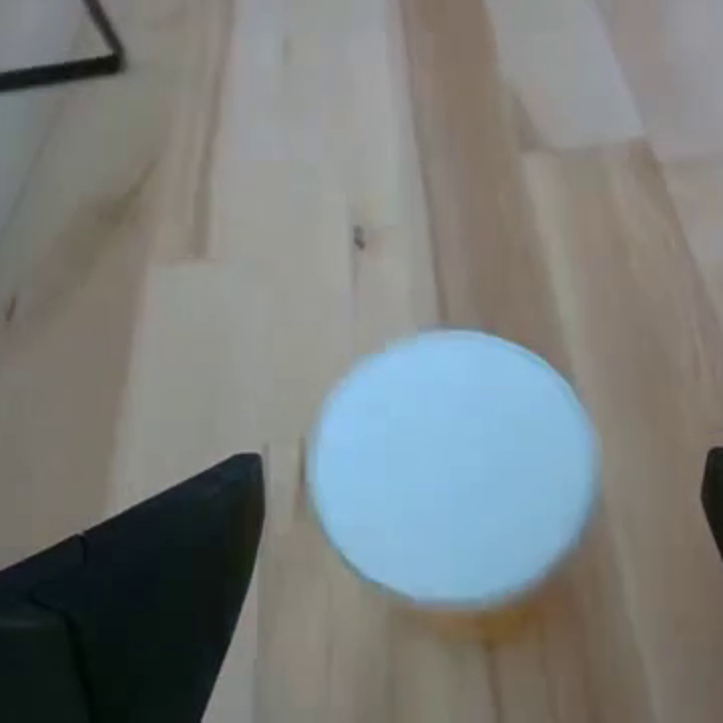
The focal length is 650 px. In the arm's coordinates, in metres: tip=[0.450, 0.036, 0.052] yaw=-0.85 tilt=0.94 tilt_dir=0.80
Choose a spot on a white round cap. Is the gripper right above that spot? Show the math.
White round cap: pixel (454, 454)
Spot straight below the gripper: (484, 481)
Error right in the image ≈ -0.003 m
Error up in the image ≈ -0.001 m
Image right, in the arm's axes = (cos(yaw), sin(yaw)) = (cos(-0.85), sin(-0.85)) = (0.660, -0.751)
Image up, in the arm's axes = (-sin(yaw), cos(yaw)) = (0.751, 0.660)
Move = error right × image right + error up × image up = -0.003 × (0.660, -0.751) + (-0.001) × (0.751, 0.660) = (-0.003, 0.002) m
Target = tip + move = (0.450, 0.036) + (-0.003, 0.002) = (0.447, 0.038) m
Length of the move = √((-0.003)² + 0.002²) = 0.004 m
Lined up (within 0.02 m)? 0.004 < 0.02, so yes
